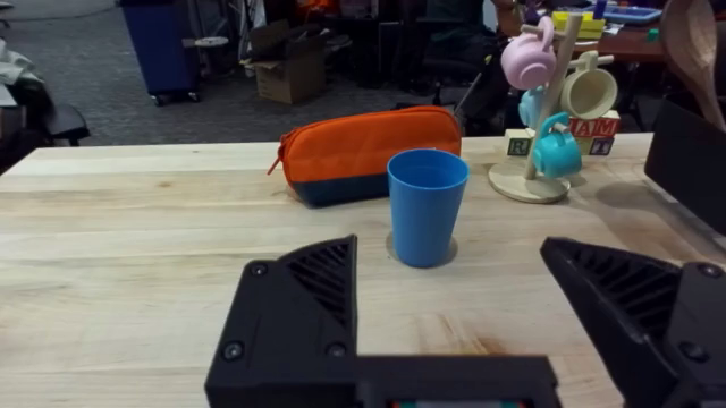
Give me the depth of the surface at (x=610, y=200).
[a] 226 millimeters
[b] 471 millimeters
[c] 109 millimeters
[d] 980 millimeters

[b]

From where this photo was taken, how far away is the surface at (x=525, y=43)?
[a] 801 millimeters
[b] 441 millimeters

[b]

Camera distance of the surface at (x=162, y=95)?
[a] 4597 millimeters
[b] 1083 millimeters
[c] 2839 millimeters
[d] 1753 millimeters

[c]

If you measured straight from the surface at (x=689, y=66) to the surface at (x=610, y=200) with a ruler, what would you get?
[a] 151 millimeters
[b] 101 millimeters
[c] 226 millimeters

[a]

Estimate the depth separation of the surface at (x=224, y=26) relative to the surface at (x=361, y=251).
[a] 983 millimeters
[b] 1742 millimeters
[c] 554 millimeters
[d] 3088 millimeters

[d]

depth of the surface at (x=689, y=66)
[a] 53 millimeters
[b] 386 millimeters
[c] 199 millimeters
[d] 103 millimeters

[b]

